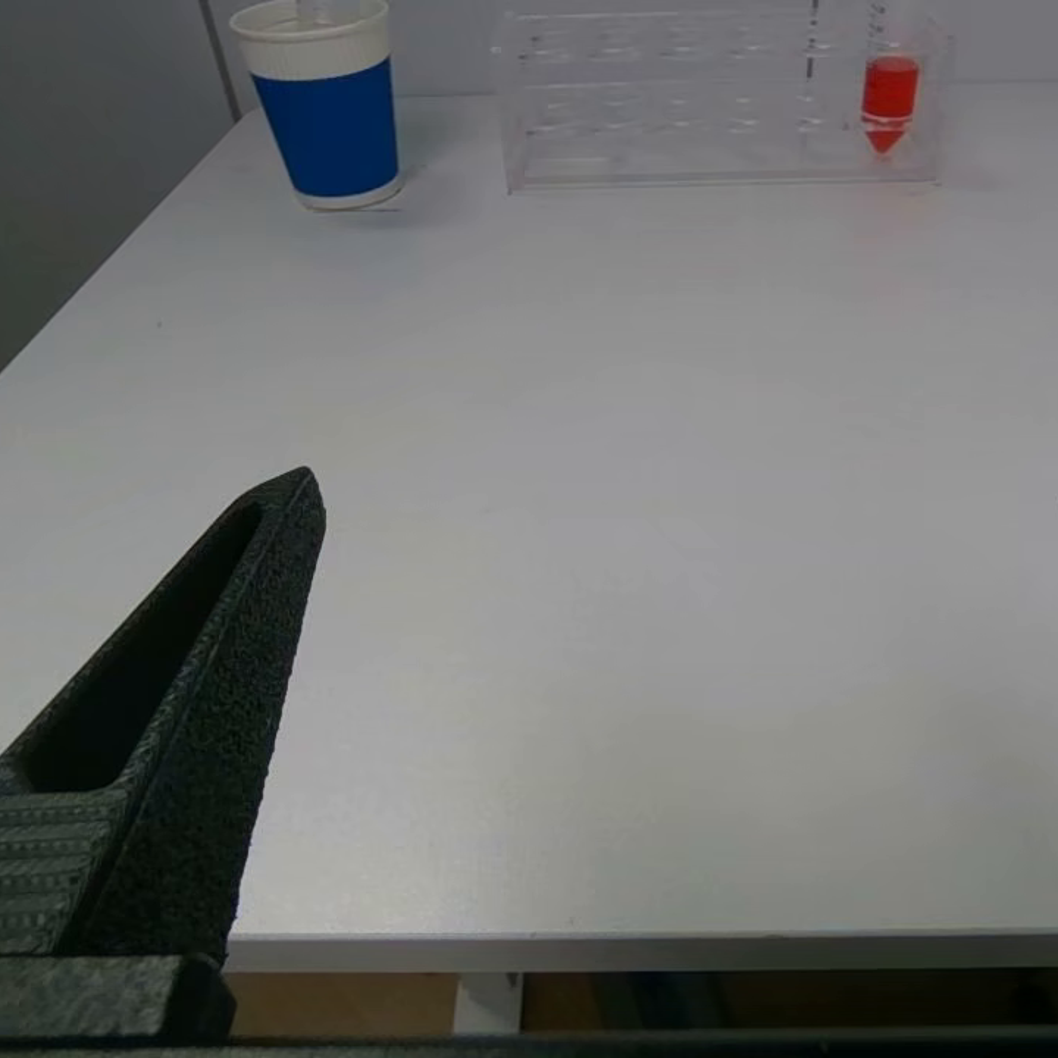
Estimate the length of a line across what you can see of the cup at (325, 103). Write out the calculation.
True size ≈ 6.7 cm
Edges: (263, 108), (391, 99)
Apparent size = √((391 − 263)² + (108 − 99)²) = 128 px
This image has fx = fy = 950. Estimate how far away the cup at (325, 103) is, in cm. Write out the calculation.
Depth = focal length × true size ÷ apparent size = 950 × 6.7 ÷ 128 = 49.7 cm
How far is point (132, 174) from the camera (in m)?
0.805
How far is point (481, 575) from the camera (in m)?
0.307
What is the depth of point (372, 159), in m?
0.520
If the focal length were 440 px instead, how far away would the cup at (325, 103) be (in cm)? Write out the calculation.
Depth = focal length × true size ÷ apparent size = 440 × 6.7 ÷ 128 = 23.0 cm
